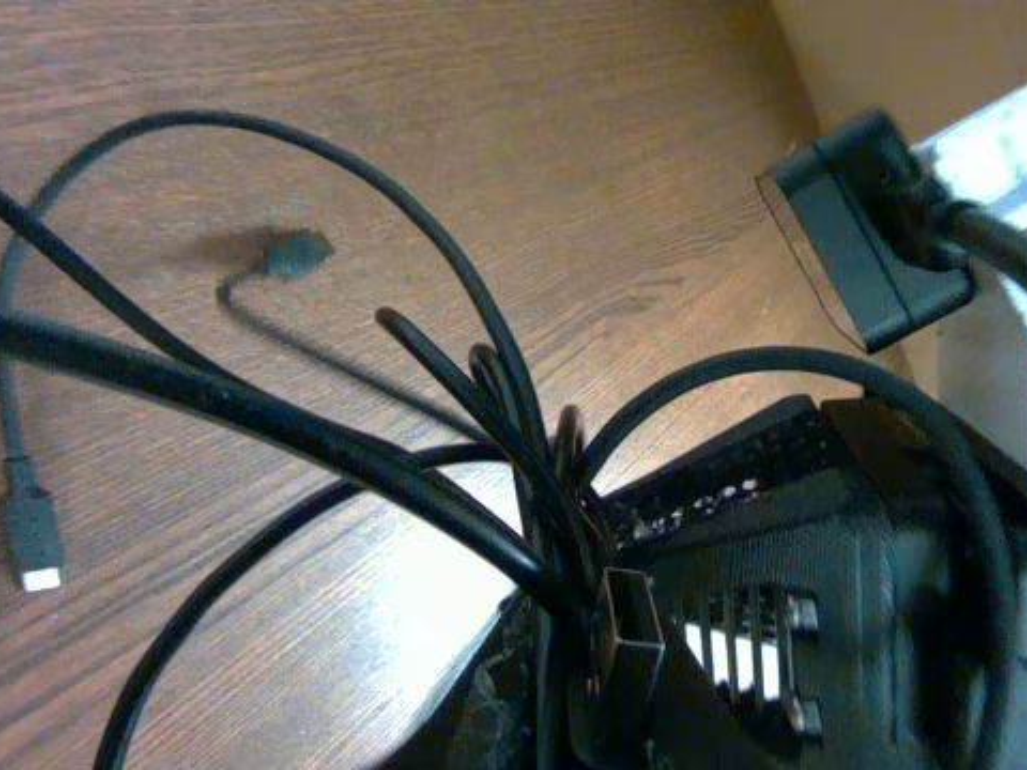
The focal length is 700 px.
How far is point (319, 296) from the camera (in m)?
0.292
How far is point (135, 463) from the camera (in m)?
0.233
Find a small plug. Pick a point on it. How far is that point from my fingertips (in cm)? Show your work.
Where the fingertips would meet: pixel (600, 631), depth ≈ 9.5 cm
Small plug: pixel (33, 525), depth ≈ 20.7 cm
Ahead = object depth - fingertip depth = 20.7 - 9.5 = 11.2 cm
Right of the fingertips ≈ -17.2 cm
Down from the fingertips ≈ 0.8 cm
Straight-line distance = sqrt(ahead^2 + right^2 + down^2) = sqrt(11.2^2 + (-17.2)^2 + 0.8^2) = 20.5 cm
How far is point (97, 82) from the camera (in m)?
0.245
